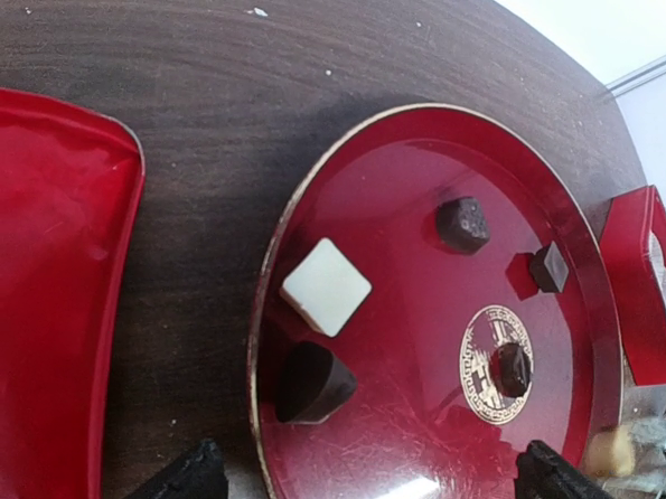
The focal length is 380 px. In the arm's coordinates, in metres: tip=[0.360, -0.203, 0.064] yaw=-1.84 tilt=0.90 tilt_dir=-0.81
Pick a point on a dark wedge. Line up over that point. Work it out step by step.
Dark wedge: at (311, 383)
Going straight down, the gripper lands at: (299, 441)
Gap right in the image ≈ -0.007 m, after correcting for the viewing angle (in raw pixels, the point is right of the landing spot)
Gap up in the image ≈ 0.024 m
Image right, in the arm's axes = (cos(yaw), sin(yaw)) = (cos(-1.84), sin(-1.84)) = (-0.266, -0.964)
Image up, in the arm's axes = (-sin(yaw), cos(yaw)) = (0.964, -0.266)
Move = gap right · image right + gap up · image up = -0.007 · (-0.266, -0.964) + 0.024 · (0.964, -0.266) = (0.025, 0.000) m
Target = tip + move = (0.360, -0.203) + (0.025, 0.000) = (0.385, -0.203) m
Length of the move = √(0.025² + 0.000²) = 0.025 m
Lined up to begin with (within 0.02 m)? 0.025 ≥ 0.02, so no
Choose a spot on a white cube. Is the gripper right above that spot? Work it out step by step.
White cube: at (326, 286)
Going straight down, the gripper lands at: (299, 441)
Gap right in the image ≈ 0.001 m
Gap up in the image ≈ 0.058 m
Image right, in the arm's axes = (cos(yaw), sin(yaw)) = (cos(-1.84), sin(-1.84)) = (-0.266, -0.964)
Image up, in the arm's axes = (-sin(yaw), cos(yaw)) = (0.964, -0.266)
Move = gap right · image right + gap up · image up = 0.001 · (-0.266, -0.964) + 0.058 · (0.964, -0.266) = (0.056, -0.016) m
Target = tip + move = (0.360, -0.203) + (0.056, -0.016) = (0.416, -0.219) m
Length of the move = √(0.056² + (-0.016)²) = 0.058 m
Lined up (within 0.02 m)? 0.058 ≥ 0.02, so no
